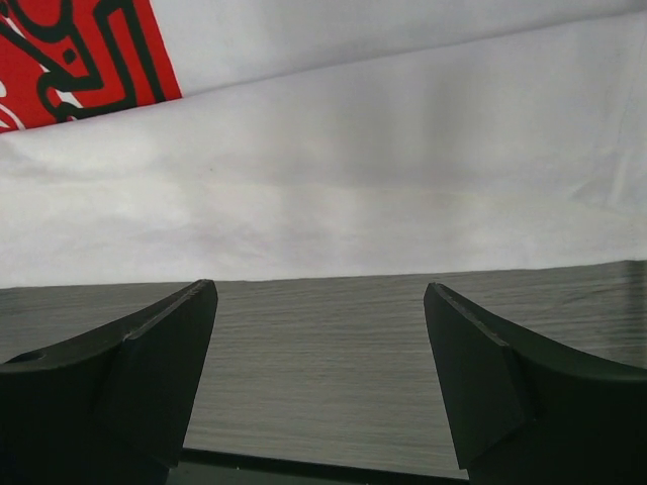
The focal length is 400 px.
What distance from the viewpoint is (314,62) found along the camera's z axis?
173 millimetres

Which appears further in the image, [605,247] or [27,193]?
[27,193]

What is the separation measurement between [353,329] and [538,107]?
0.150 m

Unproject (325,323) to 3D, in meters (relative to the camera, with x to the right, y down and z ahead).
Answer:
(0.000, 0.050, 0.243)

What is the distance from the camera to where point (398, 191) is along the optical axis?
190 millimetres

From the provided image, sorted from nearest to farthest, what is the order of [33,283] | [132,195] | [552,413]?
[552,413]
[132,195]
[33,283]

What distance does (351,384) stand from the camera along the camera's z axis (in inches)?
10.26

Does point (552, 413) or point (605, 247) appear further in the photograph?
point (605, 247)

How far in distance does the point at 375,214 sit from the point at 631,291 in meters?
0.122

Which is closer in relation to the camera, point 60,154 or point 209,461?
point 60,154

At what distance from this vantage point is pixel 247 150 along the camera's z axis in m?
0.203

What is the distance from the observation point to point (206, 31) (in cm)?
18.1

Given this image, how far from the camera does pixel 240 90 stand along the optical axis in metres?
0.189

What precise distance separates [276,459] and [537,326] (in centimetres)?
24.1

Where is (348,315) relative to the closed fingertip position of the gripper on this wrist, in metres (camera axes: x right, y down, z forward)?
(0.017, 0.026, 0.085)

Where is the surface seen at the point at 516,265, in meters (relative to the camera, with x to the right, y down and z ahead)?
(0.092, 0.011, 0.189)

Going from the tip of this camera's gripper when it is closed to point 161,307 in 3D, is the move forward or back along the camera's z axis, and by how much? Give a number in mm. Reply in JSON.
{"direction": "back", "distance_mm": 41}

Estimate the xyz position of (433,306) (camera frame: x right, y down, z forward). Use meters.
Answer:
(0.038, 0.023, 0.138)

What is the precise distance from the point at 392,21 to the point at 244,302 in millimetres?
179

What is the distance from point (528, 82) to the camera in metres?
0.153

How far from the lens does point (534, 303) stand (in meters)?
0.195

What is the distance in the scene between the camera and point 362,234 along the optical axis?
0.677 feet

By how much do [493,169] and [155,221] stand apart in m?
0.193

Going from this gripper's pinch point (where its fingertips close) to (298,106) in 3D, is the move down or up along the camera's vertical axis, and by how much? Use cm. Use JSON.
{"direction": "up", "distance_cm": 8.1}

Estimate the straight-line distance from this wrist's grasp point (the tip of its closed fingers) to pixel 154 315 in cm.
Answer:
6.3

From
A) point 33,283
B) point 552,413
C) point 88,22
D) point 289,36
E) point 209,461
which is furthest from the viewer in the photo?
point 209,461

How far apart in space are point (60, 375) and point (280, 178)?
0.504 feet
